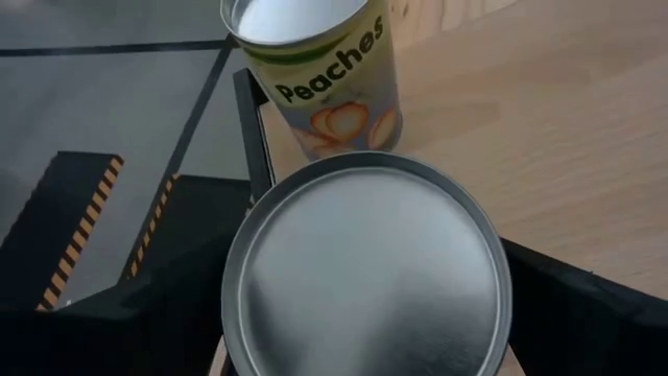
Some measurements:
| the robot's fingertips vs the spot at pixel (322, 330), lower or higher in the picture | higher |
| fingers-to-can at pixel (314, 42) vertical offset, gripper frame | 64 millimetres up |
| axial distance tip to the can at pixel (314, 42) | 34 millimetres |
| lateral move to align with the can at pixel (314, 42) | 18 millimetres to the left |
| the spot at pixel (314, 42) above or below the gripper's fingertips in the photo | above |
